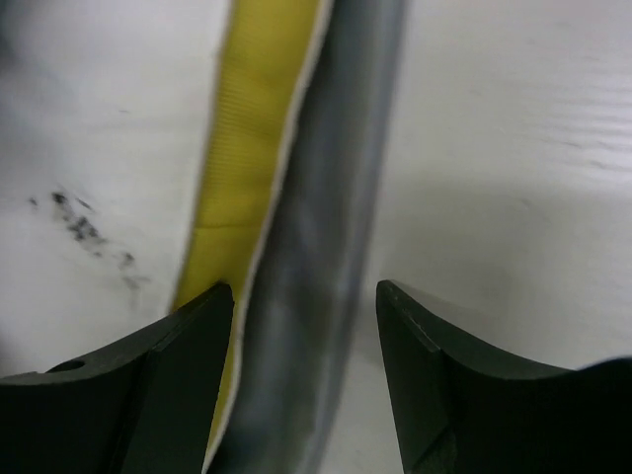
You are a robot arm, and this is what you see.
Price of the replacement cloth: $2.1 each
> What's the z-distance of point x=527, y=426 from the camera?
~4.8 cm.
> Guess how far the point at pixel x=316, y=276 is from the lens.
~16.5 cm.
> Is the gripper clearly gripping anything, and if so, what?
No, its two fingers are apart and nothing is clearly gripped between them.
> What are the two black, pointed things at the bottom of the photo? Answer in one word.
Fingers
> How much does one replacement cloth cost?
$2.1
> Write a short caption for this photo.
Open gripper above yellow and grey strips
